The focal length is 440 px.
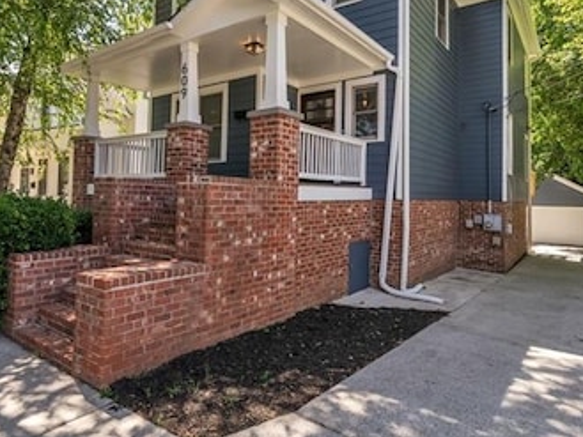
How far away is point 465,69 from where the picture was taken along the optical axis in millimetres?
10495

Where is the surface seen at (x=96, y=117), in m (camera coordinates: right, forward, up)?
(-3.57, 7.87, 1.88)

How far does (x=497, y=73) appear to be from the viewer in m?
10.1

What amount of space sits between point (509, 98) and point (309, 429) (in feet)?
32.2

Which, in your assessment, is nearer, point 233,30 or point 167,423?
point 167,423

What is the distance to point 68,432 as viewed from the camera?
10.5ft

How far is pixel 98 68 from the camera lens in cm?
765

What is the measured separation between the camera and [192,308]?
4492mm

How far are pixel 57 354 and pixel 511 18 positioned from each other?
1202 cm

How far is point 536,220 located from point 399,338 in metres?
15.3

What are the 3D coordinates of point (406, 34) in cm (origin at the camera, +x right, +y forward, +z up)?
(198, 744, 322)

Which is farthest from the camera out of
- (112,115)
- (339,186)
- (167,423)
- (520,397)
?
(112,115)

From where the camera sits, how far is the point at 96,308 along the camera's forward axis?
3811 mm

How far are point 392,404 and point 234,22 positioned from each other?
184 inches

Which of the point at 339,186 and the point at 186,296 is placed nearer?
the point at 186,296

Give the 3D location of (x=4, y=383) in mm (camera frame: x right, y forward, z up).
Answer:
(-2515, 3969, -1414)

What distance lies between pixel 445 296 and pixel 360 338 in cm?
294

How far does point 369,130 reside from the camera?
7.95m

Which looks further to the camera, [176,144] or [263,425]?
[176,144]

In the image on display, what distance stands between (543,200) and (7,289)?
1851cm

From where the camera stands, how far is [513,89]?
1160 cm

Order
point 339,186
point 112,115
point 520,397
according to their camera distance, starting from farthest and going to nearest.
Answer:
point 112,115 > point 339,186 > point 520,397

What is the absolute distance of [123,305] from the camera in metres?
3.86
